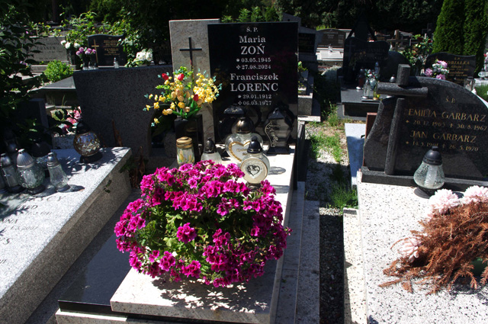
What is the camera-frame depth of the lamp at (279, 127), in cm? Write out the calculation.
Edges: (278, 106), (278, 154)
Physical size parallel to the image plane ≈ 32.3 cm
Size in pixels = 154 - 106 = 48 px
Focal length ≈ 420 px
Distance = focal length · physical size / size in pixels = 420 · 32.3 / 48 = 282.6 cm
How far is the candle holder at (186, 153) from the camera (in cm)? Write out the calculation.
Edges: (182, 136), (186, 163)
Physical size parallel to the image plane ≈ 18.4 cm
Size in pixels = √((186 - 182)² + (163 - 136)²) = 27 px
Distance = focal length · physical size / size in pixels = 420 · 18.4 / 27 = 286.2 cm
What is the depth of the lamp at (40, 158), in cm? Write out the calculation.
Edges: (31, 146), (49, 175)
Physical size parallel to the image plane ≈ 18.6 cm
Size in pixels = √((49 - 31)² + (175 - 146)²) = 34 px
Distance = focal length · physical size / size in pixels = 420 · 18.6 / 34 = 229.8 cm
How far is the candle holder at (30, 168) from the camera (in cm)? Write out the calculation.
Edges: (23, 148), (29, 193)
Physical size parallel to the image plane ≈ 21.5 cm
Size in pixels = √((29 - 23)² + (193 - 148)²) = 45 px
Distance = focal length · physical size / size in pixels = 420 · 21.5 / 45 = 200.7 cm
